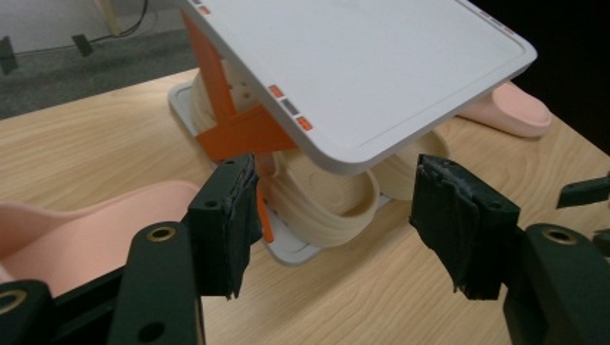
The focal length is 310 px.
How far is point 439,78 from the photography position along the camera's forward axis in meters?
0.22

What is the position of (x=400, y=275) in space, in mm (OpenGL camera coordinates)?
(96, -103, -313)

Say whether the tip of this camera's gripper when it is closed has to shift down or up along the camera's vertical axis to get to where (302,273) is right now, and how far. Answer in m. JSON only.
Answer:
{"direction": "down", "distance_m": 0.088}

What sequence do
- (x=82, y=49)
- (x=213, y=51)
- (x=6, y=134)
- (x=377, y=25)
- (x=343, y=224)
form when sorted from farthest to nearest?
(x=82, y=49)
(x=6, y=134)
(x=343, y=224)
(x=377, y=25)
(x=213, y=51)

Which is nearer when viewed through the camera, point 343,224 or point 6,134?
point 343,224

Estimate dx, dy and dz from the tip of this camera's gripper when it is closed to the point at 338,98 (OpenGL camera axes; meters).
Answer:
(0.010, 0.051, -0.071)

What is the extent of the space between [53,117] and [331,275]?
337 millimetres

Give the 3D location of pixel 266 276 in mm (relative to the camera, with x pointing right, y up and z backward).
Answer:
(-35, -95, -286)

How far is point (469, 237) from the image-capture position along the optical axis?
76 mm

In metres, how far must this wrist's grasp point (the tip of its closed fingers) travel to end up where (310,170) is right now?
0.20

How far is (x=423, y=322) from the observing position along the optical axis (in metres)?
0.29

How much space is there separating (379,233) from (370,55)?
0.19m

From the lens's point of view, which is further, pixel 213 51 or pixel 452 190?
pixel 213 51

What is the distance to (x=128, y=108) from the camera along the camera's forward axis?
0.36 meters

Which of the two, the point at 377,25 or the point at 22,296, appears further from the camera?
the point at 377,25

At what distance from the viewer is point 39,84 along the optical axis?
45.01 inches

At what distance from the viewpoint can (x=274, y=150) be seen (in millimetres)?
202

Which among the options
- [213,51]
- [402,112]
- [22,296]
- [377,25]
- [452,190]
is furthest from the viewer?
[377,25]

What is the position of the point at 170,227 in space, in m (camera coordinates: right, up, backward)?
(-0.032, -0.013, -0.073)

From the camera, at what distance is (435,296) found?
30.7 centimetres

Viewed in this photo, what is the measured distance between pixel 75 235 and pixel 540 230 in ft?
0.97

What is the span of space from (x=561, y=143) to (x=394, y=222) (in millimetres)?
353

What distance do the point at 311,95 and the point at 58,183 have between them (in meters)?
0.27

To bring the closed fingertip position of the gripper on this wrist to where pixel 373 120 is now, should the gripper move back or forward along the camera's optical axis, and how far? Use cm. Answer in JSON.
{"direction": "forward", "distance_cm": 6.7}

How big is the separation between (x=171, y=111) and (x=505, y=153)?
1.499ft

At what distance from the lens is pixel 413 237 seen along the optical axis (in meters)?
0.34

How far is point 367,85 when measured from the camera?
0.20 meters
